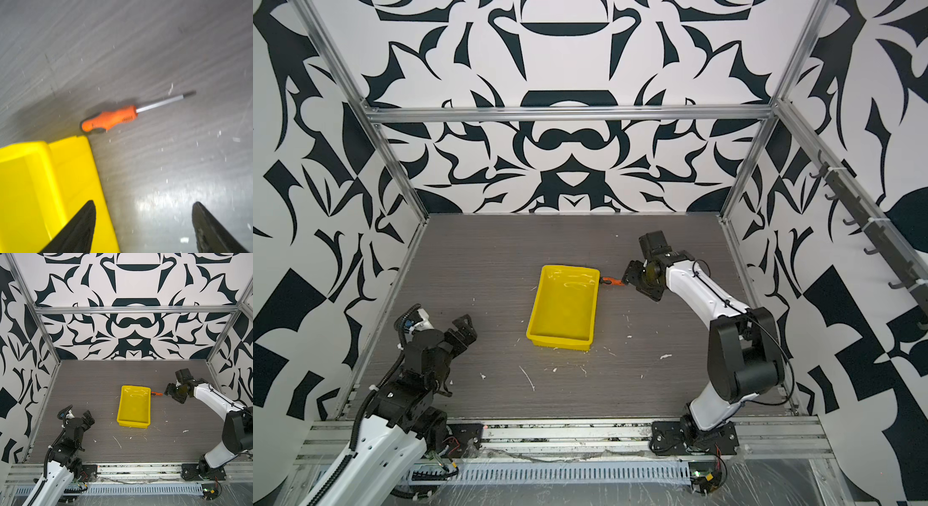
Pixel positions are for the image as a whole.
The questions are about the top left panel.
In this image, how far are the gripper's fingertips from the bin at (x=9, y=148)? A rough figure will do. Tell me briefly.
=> 202 mm in a straight line.
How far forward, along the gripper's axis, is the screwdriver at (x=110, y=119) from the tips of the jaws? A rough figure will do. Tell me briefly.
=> The screwdriver at (x=110, y=119): 107 mm.
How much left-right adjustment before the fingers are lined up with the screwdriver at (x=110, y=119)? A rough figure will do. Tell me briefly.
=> 42 mm left, more or less.
